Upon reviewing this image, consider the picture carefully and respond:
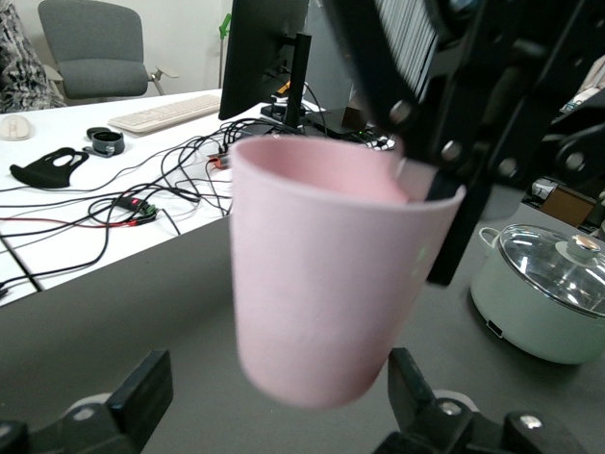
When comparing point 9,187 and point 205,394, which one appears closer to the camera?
point 205,394

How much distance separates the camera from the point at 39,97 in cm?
129.2

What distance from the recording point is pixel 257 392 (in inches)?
19.74

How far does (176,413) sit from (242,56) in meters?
0.709

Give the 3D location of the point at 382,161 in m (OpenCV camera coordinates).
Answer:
(0.031, -0.026, 0.146)

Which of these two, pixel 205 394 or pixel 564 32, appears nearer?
pixel 564 32

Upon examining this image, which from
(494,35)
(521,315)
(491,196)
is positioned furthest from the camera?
(521,315)

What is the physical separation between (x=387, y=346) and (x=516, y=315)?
596 millimetres

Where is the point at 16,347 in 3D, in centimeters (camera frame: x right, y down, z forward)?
(-37.9, 16.0, 49.0)

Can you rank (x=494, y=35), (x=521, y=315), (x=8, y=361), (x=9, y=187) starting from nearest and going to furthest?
(x=494, y=35)
(x=8, y=361)
(x=521, y=315)
(x=9, y=187)

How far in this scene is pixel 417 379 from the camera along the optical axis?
0.402ft

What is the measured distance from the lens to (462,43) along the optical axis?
0.119m

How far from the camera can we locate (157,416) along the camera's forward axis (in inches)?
5.36

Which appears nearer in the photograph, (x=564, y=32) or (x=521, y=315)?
(x=564, y=32)

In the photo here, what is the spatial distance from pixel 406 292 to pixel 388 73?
0.230 feet

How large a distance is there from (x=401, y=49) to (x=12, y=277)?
66.4 centimetres

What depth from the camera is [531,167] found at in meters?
0.137

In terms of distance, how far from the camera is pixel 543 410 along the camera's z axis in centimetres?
56.0

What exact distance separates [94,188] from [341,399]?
83.6 centimetres

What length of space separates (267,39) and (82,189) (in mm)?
552

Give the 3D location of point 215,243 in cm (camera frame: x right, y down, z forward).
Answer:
(-16.9, 3.3, 73.1)

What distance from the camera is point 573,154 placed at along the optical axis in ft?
0.461

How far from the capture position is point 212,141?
107.9cm
